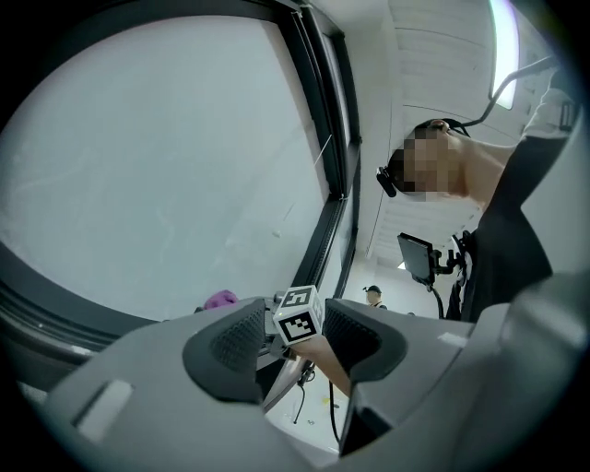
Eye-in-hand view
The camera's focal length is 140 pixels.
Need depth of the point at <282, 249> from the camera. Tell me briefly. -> The depth of the point at <282, 249> is 18.1 inches.
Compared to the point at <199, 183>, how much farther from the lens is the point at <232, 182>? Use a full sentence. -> The depth offset of the point at <232, 182> relative to the point at <199, 183> is 2.2 inches.
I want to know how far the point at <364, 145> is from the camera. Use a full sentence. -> The distance between the lens and the point at <364, 145> is 48.1 inches.
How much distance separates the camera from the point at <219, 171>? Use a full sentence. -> The z-distance from the camera to the point at <219, 171> is 8.5 inches.
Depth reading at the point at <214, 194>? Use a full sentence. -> In camera coordinates, the point at <214, 194> has a depth of 8.6 inches.
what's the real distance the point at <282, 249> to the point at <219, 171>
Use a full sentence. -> The distance separating the point at <282, 249> and the point at <219, 171> is roughly 12.1 inches.
